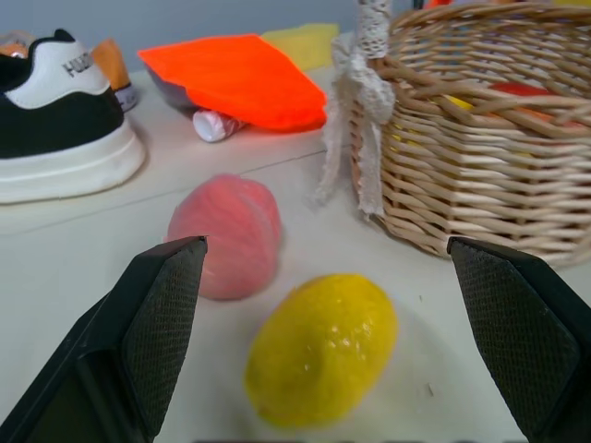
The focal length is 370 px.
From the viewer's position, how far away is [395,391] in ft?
0.526

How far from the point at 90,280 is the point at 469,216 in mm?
229

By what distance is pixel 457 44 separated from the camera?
29.7cm

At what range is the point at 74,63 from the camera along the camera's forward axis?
26.7cm

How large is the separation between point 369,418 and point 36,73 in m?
0.306

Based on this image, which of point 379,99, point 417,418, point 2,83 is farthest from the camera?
point 2,83

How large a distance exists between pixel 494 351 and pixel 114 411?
0.258ft

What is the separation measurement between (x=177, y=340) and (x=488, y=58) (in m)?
0.332

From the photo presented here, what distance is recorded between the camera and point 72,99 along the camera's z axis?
27.0 cm

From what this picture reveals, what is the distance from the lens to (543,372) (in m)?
0.065

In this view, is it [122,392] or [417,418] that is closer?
[122,392]

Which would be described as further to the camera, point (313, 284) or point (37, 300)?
point (37, 300)

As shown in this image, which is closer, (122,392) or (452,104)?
(122,392)

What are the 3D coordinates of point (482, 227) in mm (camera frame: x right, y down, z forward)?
(101, 2, 196)

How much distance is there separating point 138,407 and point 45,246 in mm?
246

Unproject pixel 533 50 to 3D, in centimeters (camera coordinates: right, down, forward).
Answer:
(18.7, -13.7, 28.1)

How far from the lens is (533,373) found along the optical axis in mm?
68

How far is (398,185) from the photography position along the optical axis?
0.689 feet

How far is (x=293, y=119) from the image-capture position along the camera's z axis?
1.158 ft

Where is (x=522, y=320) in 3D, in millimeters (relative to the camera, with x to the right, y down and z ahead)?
(45, 19, 71)

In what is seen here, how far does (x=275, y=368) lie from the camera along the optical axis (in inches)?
5.26

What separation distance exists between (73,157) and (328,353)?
0.863 feet

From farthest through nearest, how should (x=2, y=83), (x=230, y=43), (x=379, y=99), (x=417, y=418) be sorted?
1. (x=230, y=43)
2. (x=2, y=83)
3. (x=379, y=99)
4. (x=417, y=418)
